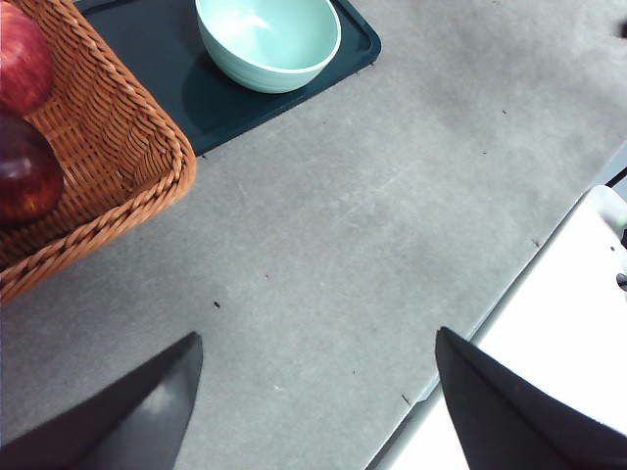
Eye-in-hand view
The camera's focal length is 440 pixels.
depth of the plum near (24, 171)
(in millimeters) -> 248 mm
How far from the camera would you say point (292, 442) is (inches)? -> 11.9 in
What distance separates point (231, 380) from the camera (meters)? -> 0.303 m
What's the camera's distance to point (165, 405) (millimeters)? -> 98 mm
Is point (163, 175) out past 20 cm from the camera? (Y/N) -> Y
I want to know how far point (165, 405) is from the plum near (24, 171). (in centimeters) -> 21.1 cm
